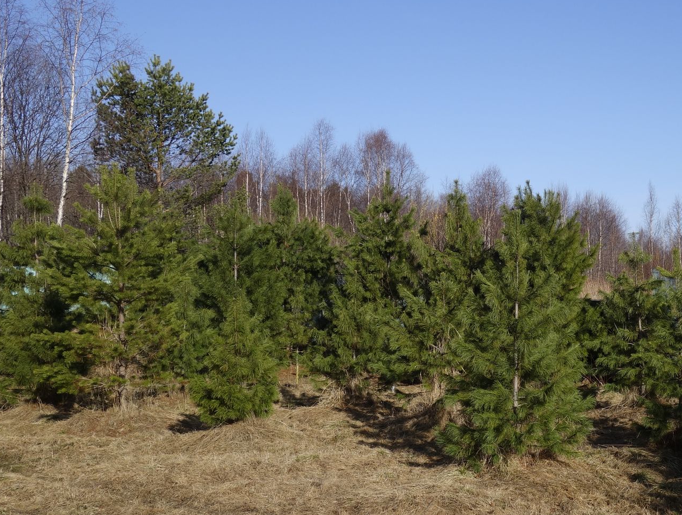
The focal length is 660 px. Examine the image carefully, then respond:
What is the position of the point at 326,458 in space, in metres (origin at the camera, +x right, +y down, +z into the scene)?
(-0.18, 2.48, 8.23)

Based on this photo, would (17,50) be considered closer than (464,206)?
No

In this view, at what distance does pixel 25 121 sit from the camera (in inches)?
844

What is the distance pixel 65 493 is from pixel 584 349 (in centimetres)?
761

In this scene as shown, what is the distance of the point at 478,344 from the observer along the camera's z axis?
7321 mm

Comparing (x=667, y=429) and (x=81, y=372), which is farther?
(x=81, y=372)

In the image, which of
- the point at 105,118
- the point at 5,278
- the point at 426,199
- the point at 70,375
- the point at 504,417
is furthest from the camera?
the point at 426,199

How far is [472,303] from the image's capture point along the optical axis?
966 centimetres

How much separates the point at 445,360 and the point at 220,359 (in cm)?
319

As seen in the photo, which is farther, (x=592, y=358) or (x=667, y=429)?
(x=592, y=358)

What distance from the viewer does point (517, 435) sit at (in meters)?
7.00

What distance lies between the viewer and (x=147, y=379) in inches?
393

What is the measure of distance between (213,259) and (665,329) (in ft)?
24.9

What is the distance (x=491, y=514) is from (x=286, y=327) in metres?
7.25

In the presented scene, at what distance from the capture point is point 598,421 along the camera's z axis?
985 centimetres

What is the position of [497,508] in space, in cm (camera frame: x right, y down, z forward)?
(145, 232, 614)

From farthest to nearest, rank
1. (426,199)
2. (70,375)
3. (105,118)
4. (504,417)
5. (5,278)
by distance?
(426,199), (105,118), (5,278), (70,375), (504,417)

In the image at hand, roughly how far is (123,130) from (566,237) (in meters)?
14.6

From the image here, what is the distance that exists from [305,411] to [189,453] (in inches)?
113

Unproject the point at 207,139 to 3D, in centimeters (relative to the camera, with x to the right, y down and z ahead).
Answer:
(-451, -401, 2205)

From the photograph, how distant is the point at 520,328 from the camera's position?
7.10 m

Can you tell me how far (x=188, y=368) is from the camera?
11.1 metres

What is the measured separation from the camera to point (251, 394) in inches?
352
